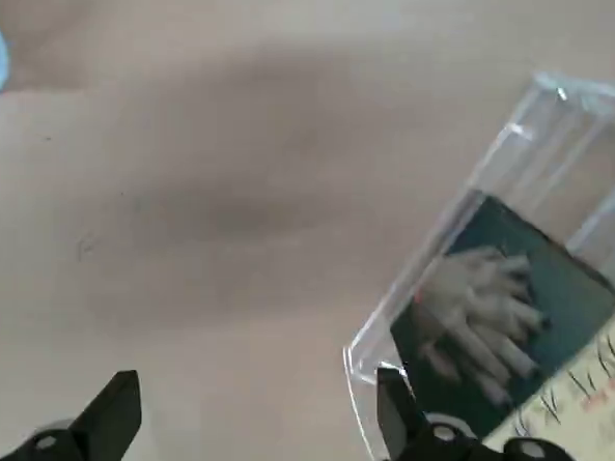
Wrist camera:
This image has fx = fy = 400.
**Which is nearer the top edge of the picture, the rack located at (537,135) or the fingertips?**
the rack located at (537,135)

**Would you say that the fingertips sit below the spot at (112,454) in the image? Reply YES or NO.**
NO

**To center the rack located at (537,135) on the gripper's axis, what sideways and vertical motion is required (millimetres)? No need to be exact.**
215 mm right, 112 mm up

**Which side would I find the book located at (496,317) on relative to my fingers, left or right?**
right

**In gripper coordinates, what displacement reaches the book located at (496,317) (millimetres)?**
160 mm right, 23 mm down, 130 mm forward

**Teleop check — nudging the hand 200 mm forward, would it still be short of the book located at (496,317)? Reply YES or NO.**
NO

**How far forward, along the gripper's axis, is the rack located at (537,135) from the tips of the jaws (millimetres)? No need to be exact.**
~185 mm

